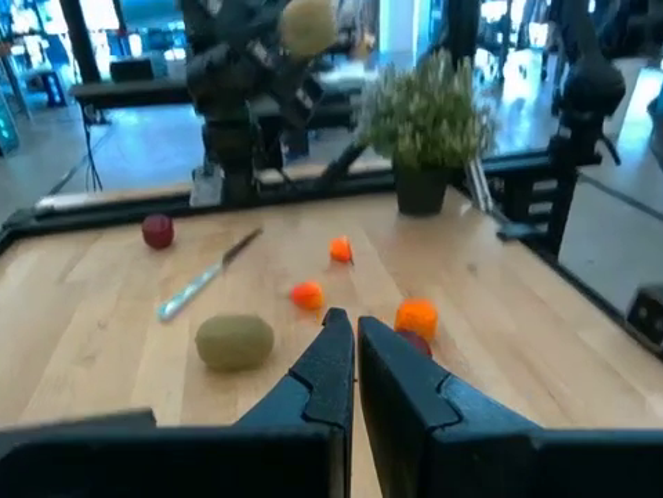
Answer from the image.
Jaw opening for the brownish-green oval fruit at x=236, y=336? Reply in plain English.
Best guess: 4.8 centimetres.

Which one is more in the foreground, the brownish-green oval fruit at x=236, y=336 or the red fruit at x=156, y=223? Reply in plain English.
That's the brownish-green oval fruit.

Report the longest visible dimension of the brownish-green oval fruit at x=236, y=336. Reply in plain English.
That's around 6.8 centimetres.

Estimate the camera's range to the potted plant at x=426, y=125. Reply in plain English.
Looks like 55.2 centimetres.

